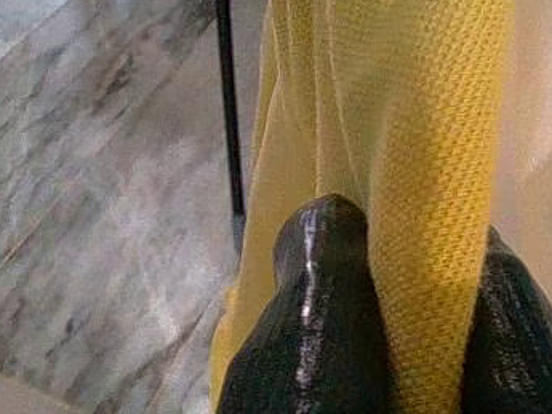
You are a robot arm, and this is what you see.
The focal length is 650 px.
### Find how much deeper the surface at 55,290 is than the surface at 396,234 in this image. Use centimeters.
86.4 cm

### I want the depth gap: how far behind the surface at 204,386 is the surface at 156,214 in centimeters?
16.2 cm

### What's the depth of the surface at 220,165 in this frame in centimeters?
104.9 cm

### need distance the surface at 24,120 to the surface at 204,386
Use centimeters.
57.8 cm

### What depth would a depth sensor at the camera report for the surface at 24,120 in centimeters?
113.1 cm

